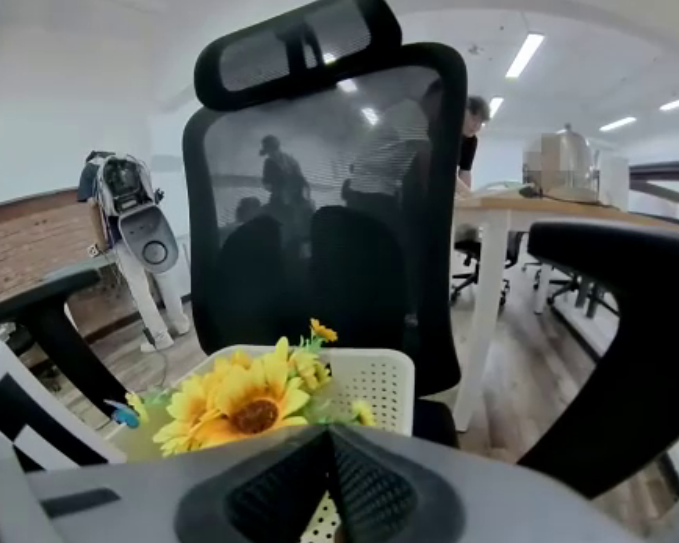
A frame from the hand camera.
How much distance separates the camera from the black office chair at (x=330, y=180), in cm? Roughly 32.4cm.
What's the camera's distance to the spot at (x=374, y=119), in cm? 30.5cm or so.
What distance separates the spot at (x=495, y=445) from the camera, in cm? Roughly 57.1cm.
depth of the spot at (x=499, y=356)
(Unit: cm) The depth is 100.2cm.
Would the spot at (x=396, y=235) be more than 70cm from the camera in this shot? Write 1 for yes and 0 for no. 0
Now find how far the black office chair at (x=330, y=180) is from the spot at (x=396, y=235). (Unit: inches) They're about 4.7in apart.
